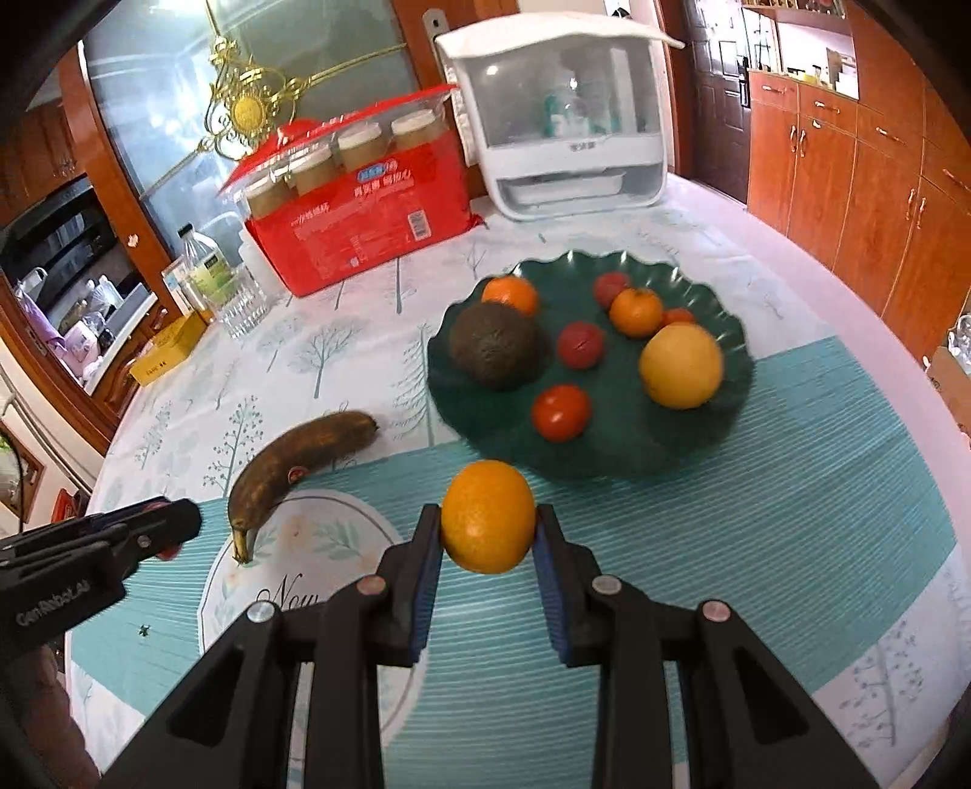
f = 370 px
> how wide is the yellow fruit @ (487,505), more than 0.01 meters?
yes
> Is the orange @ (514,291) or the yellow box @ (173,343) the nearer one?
the orange
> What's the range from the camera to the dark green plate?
0.214 meters
